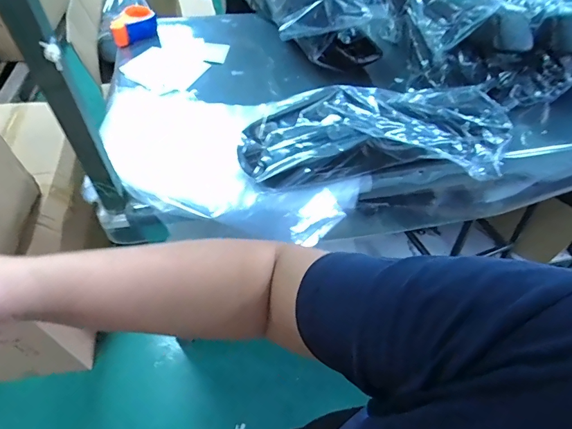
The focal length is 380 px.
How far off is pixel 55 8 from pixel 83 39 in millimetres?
1212

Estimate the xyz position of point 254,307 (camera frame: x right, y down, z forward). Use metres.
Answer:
(-0.025, 0.075, 0.311)

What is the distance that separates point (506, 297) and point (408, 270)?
65 millimetres

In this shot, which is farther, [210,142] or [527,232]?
[527,232]

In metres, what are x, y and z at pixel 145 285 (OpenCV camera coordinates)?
(-0.101, 0.051, 0.276)

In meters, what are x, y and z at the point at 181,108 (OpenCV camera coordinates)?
(-0.271, -0.276, 0.999)

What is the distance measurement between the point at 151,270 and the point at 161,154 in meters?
0.851

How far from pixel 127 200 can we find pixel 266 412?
2.663 feet

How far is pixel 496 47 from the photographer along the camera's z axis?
82.8 centimetres

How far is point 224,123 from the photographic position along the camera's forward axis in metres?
1.011

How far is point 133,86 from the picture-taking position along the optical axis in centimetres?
101.1

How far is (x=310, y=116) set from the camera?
821mm

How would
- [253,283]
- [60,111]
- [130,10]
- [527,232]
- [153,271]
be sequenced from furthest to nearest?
[527,232] → [130,10] → [60,111] → [253,283] → [153,271]

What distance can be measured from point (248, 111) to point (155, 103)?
243mm

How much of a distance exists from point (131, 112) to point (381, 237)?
902 millimetres

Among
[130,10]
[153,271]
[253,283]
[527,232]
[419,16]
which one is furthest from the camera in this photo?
[527,232]

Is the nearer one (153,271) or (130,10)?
(153,271)

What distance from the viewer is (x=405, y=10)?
1.061 metres

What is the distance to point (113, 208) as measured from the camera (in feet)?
2.489

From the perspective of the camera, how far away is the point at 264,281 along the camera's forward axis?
0.309 m

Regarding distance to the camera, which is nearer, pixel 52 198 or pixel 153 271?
pixel 153 271

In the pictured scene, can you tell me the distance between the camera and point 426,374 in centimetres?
21.1

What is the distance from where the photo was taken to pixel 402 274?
0.825ft
